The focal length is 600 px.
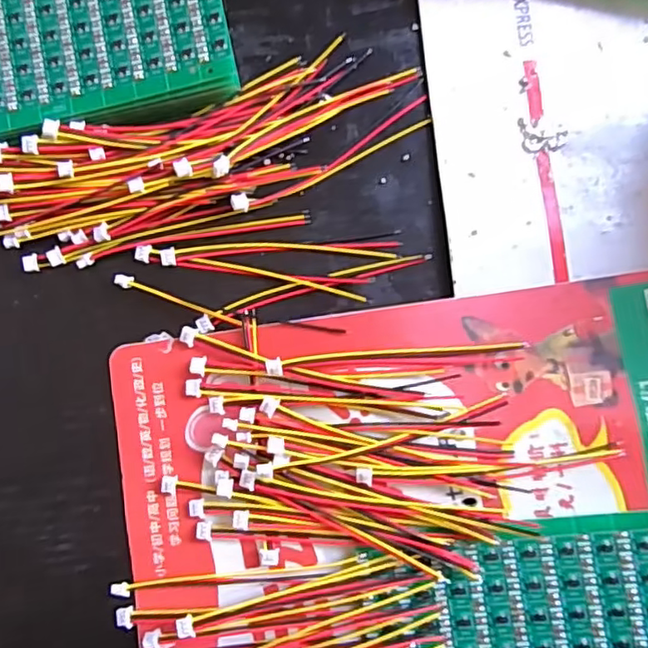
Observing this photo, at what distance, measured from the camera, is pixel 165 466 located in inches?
7.12

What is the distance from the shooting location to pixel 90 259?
0.180m

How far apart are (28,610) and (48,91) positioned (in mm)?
158

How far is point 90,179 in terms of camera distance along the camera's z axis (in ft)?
0.570

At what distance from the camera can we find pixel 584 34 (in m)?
0.200

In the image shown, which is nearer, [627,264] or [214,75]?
[214,75]

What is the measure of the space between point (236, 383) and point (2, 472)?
80mm

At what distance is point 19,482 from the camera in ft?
0.582

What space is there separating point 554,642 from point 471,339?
85 millimetres

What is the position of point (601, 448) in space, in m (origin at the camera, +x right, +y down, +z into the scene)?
(0.076, 0.035, 0.187)

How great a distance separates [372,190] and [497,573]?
0.383 feet

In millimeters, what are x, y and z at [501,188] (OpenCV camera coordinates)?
(52, -41, 193)

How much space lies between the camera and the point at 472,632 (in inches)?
7.09

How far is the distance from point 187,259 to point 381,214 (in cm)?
6.2

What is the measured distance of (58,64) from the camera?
0.556 ft

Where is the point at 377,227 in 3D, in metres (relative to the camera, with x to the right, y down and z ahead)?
(0.015, -0.030, 0.193)

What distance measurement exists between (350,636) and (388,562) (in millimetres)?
24

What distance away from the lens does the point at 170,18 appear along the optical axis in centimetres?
17.1

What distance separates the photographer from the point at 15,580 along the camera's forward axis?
0.570 ft

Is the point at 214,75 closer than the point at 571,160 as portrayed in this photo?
Yes
